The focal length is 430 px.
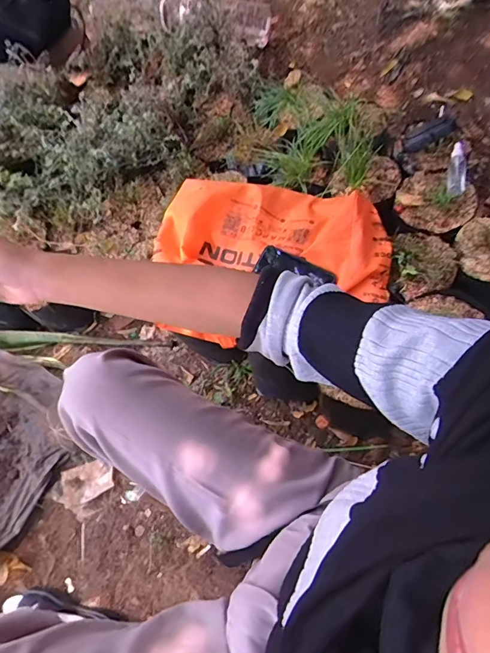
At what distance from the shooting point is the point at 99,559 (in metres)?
0.82

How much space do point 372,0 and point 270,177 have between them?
80.9cm

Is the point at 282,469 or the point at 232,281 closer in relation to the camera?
the point at 232,281

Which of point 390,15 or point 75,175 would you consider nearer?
point 75,175

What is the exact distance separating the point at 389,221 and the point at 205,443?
0.61 metres

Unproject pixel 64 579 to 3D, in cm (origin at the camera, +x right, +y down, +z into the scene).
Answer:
(-34.4, 48.2, 81.6)

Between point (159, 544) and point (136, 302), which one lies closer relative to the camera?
point (136, 302)

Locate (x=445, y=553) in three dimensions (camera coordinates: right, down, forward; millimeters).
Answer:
(99, 112, 212)

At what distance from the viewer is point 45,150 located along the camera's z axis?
1077 mm

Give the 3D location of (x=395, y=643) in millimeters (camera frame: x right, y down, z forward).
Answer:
(71, 148, 201)

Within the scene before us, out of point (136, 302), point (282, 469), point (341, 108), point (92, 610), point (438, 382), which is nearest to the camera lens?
point (438, 382)

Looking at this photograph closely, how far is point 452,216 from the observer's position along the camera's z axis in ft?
2.71

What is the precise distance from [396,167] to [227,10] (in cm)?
69.0

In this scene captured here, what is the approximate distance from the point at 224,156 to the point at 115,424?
79.8 centimetres

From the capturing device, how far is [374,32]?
3.777ft

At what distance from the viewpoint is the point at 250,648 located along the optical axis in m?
0.40

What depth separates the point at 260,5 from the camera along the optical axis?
124.6cm

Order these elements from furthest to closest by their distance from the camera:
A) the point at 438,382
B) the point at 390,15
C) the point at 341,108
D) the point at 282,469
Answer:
the point at 390,15, the point at 341,108, the point at 282,469, the point at 438,382

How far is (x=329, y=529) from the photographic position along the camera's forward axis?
32.9cm

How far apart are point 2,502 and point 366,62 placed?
57.16 inches

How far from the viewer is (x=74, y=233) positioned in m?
1.03

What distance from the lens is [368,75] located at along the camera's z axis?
1161 millimetres

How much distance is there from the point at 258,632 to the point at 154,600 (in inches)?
17.23
